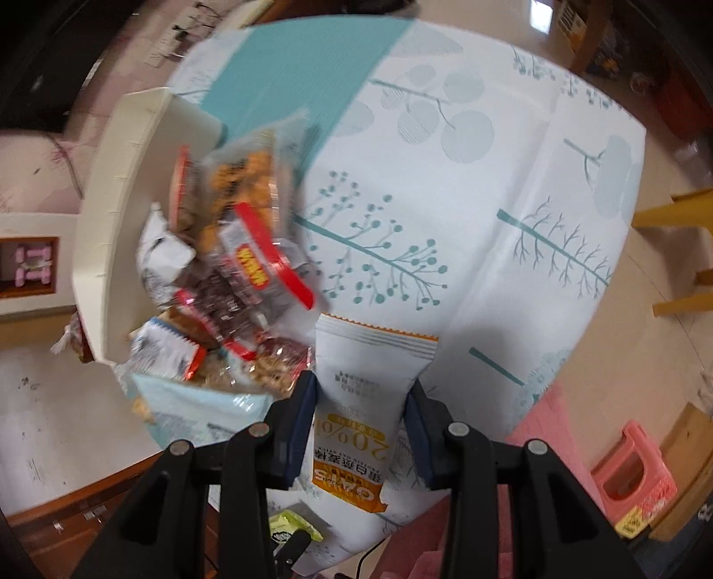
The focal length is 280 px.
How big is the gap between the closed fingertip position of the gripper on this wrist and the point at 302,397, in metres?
0.038

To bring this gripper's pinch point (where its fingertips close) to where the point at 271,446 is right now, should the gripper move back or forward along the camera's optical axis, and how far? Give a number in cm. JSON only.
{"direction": "back", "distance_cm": 5.4}

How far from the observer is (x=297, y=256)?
0.513 feet

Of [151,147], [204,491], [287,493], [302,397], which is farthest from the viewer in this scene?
[287,493]

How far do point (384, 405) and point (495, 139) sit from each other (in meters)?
0.166

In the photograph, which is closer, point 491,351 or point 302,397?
point 302,397

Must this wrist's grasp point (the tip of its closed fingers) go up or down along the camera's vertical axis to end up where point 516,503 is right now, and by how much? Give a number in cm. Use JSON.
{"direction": "down", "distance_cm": 2.3}

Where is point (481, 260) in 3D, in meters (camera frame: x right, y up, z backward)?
(0.072, 0.027, -0.145)

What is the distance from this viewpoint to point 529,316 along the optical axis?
137mm

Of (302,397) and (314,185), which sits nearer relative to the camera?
(302,397)

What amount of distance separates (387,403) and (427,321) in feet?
0.223

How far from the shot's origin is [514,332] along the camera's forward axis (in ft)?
0.463

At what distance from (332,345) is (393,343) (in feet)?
0.083

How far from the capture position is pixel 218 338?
0.167 metres

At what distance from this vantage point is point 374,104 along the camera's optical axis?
0.514ft

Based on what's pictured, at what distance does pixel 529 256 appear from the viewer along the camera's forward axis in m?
0.134

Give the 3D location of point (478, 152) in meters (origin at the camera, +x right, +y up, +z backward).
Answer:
(0.075, 0.096, -0.137)

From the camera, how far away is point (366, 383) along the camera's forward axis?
0.354 feet

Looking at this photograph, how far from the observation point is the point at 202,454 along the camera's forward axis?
0.225 feet

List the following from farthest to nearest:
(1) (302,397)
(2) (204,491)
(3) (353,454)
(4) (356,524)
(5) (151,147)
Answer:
(4) (356,524), (5) (151,147), (3) (353,454), (1) (302,397), (2) (204,491)

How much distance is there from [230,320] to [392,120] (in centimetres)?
17.4

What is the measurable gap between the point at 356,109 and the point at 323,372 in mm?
179

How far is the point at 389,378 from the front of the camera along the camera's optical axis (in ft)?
0.344

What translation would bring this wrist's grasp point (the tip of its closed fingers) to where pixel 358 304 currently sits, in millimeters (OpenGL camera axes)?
(0, 38, -46)

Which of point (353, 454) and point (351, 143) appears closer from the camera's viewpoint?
point (353, 454)

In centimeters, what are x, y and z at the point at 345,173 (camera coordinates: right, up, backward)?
(-0.8, 9.0, -17.0)

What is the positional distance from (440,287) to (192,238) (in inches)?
7.07
